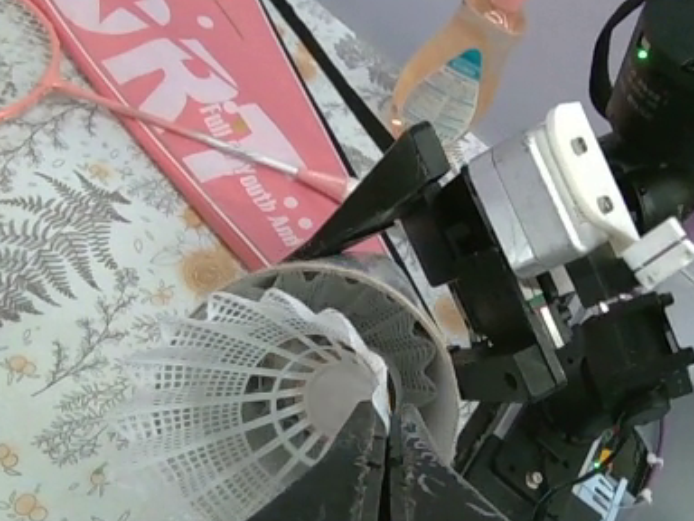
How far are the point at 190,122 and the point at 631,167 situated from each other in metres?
0.424

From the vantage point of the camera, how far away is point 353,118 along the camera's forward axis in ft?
2.410

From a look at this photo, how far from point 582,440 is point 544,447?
0.039 metres

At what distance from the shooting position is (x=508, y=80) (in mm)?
810

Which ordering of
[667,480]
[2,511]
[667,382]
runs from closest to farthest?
[2,511], [667,382], [667,480]

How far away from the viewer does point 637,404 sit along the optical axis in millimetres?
502

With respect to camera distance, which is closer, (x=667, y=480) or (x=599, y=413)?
(x=599, y=413)

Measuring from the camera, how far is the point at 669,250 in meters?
0.203

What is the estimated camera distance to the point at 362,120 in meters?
0.737

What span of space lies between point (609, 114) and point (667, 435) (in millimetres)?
469

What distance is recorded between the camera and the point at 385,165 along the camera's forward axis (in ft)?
0.929

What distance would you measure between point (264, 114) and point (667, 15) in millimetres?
451

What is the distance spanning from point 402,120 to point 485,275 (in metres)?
0.470

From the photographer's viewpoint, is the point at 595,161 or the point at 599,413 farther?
the point at 599,413

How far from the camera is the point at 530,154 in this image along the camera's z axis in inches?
8.29

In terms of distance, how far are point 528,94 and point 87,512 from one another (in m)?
0.626

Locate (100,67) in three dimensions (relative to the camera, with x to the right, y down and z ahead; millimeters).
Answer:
(-207, -161, 624)

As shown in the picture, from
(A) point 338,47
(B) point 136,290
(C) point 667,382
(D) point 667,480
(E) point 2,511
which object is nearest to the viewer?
(E) point 2,511

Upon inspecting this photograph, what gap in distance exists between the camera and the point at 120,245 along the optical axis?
0.549 metres

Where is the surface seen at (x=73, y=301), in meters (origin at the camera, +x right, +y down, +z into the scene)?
(-0.192, 0.029, 0.509)

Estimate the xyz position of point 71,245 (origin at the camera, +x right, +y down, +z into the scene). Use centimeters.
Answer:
(-20.2, -1.0, 53.4)

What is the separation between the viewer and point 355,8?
855 millimetres
